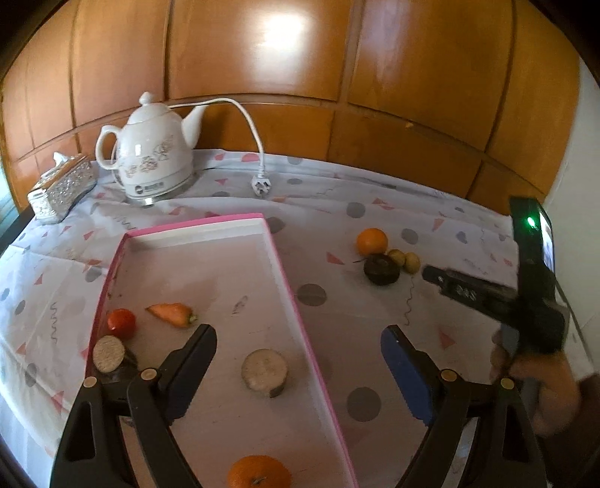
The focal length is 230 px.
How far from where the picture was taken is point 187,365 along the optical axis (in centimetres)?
7.6

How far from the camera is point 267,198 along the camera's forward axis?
1.178ft

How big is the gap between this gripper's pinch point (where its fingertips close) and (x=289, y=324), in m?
0.075

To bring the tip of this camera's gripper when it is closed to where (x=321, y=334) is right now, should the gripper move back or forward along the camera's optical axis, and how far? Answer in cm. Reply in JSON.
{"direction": "forward", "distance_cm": 7.0}

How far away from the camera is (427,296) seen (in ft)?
0.837

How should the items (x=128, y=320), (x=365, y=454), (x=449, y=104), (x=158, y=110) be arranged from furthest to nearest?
1. (x=449, y=104)
2. (x=158, y=110)
3. (x=128, y=320)
4. (x=365, y=454)

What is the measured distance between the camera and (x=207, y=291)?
0.217 m

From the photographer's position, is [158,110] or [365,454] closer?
[365,454]

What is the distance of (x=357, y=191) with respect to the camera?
40.8 centimetres

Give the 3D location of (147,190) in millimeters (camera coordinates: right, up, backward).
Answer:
(-254, 119, -316)

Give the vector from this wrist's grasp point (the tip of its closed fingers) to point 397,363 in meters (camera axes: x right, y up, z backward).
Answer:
(0.043, -0.010, 0.044)

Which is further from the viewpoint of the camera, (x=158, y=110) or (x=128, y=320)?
(x=158, y=110)

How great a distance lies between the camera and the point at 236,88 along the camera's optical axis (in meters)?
0.351

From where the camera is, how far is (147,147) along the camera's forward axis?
0.272m

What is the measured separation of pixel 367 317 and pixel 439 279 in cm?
8.7

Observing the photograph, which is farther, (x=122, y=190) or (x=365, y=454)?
(x=122, y=190)

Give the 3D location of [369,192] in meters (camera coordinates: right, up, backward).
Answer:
(0.137, 0.132, -0.413)

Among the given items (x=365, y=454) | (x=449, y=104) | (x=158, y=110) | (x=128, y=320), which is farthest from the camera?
(x=449, y=104)

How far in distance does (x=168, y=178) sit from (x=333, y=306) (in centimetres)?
32.9

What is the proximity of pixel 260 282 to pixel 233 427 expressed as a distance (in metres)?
0.143

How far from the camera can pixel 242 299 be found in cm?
21.6

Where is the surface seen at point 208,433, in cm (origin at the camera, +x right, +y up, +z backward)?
(-6.6, -12.6, -12.4)

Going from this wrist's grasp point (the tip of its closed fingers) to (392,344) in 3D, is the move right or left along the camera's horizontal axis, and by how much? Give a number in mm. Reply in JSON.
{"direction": "right", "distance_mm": 43}

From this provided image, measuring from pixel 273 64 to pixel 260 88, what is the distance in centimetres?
5.7

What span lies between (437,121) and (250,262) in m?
0.478

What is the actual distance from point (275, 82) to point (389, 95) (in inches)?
8.94

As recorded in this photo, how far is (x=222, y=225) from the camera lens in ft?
0.874
